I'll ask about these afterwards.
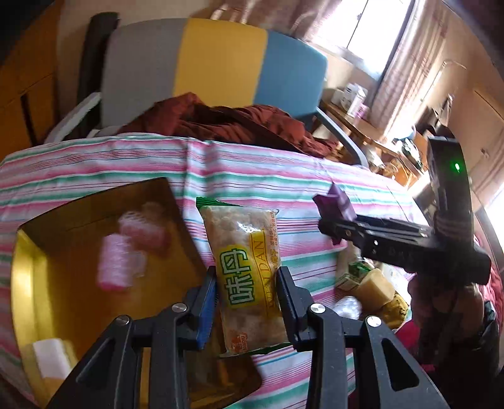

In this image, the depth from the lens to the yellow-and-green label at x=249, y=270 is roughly 10.5 centimeters.
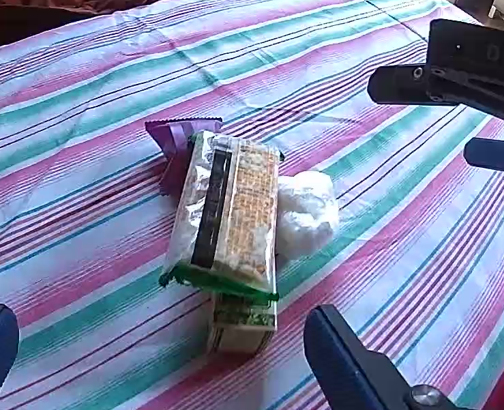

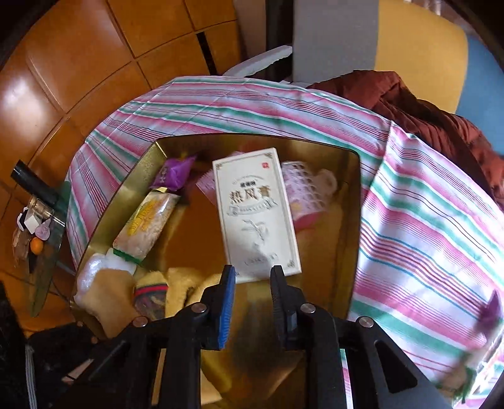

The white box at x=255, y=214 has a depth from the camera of 13.8 centimeters.
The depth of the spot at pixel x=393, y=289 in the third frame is 14.1 centimeters.
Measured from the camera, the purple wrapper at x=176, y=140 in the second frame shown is 26.3 centimeters away.
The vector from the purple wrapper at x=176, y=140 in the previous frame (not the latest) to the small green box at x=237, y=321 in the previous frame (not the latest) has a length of 12.5 centimeters.
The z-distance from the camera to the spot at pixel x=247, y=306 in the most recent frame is 16.8 centimeters.
